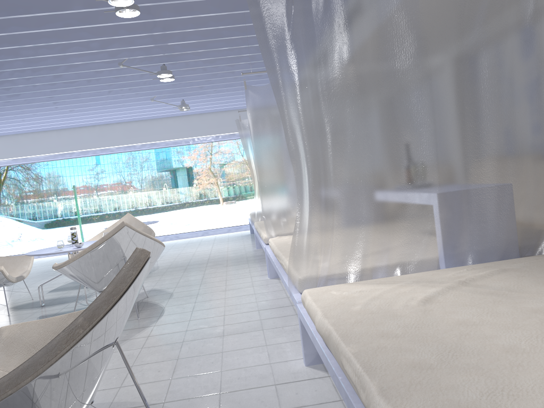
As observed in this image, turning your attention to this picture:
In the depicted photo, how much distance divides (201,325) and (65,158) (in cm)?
732

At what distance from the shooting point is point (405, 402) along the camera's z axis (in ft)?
3.35

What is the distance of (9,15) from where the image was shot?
369 centimetres

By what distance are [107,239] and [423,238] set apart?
7.64 ft

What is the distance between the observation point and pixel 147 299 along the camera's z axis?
428 cm

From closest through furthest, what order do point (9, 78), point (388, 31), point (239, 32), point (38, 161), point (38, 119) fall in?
point (388, 31)
point (239, 32)
point (9, 78)
point (38, 119)
point (38, 161)

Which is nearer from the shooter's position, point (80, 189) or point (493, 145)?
point (493, 145)

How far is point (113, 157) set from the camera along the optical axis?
36.1ft

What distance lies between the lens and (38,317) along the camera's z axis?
410cm

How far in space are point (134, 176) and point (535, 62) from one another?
9.77 meters

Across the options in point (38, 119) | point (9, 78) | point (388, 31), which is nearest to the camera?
point (388, 31)

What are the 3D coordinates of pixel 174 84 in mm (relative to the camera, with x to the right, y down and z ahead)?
(-1427, -1745, 6895)

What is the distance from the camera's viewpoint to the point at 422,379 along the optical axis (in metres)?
1.12

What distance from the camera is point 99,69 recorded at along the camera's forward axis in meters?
5.46

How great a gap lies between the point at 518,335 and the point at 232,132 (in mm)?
8463

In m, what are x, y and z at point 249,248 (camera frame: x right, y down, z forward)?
(-0.33, 0.65, 6.90)

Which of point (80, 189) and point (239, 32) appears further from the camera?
point (80, 189)

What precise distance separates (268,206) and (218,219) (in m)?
6.84

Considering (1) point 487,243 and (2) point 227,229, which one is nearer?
(1) point 487,243

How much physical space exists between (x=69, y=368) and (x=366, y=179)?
1582 millimetres

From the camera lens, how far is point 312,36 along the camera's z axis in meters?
2.32

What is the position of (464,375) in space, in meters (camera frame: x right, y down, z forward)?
(0.45, 0.41, 1.11)

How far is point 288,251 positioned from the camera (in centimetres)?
345
